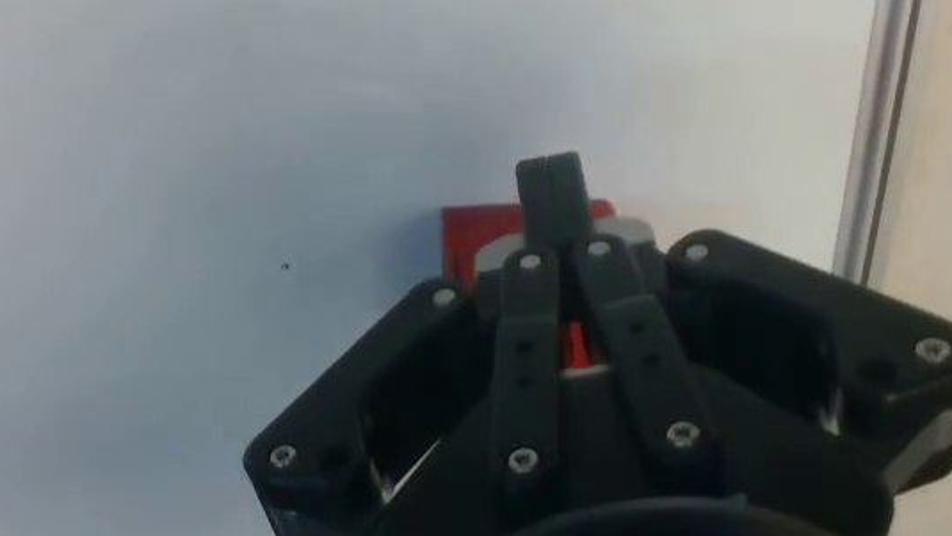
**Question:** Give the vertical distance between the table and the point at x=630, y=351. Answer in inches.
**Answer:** 6.0

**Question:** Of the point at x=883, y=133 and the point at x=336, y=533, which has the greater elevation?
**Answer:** point at x=336, y=533

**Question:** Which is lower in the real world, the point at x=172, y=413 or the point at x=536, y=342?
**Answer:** point at x=172, y=413

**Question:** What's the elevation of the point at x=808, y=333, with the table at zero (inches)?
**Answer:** 5.5

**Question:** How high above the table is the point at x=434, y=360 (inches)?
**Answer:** 5.1

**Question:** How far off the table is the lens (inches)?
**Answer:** 10.4

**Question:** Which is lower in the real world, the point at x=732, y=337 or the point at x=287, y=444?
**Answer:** point at x=732, y=337

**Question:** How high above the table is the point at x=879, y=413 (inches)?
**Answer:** 6.3

